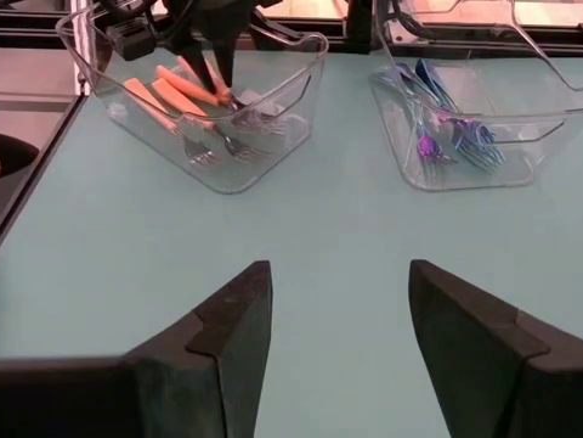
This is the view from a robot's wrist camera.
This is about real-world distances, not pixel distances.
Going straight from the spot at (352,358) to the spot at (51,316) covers 0.247 m.
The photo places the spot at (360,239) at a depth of 0.373 m.
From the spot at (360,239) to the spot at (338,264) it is 0.036 m.
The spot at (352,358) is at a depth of 0.306 m.
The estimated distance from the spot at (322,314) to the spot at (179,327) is 0.269 m.
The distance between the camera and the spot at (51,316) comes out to 0.327 m.
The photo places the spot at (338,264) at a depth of 0.357 m.
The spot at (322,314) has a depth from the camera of 0.328 m.
